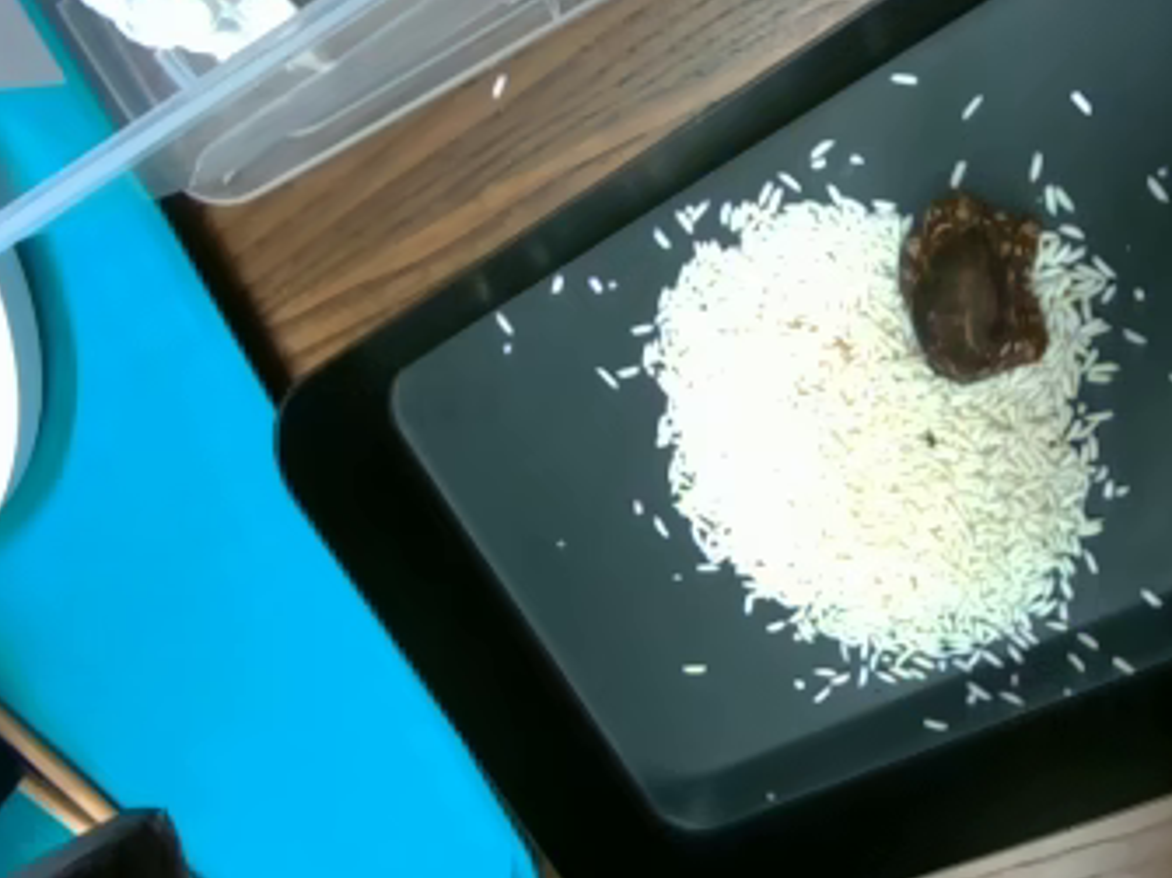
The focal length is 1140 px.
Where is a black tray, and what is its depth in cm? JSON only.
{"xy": [722, 802], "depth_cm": 34.2}
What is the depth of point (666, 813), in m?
0.35
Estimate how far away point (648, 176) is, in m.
0.28
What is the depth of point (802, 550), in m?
0.30
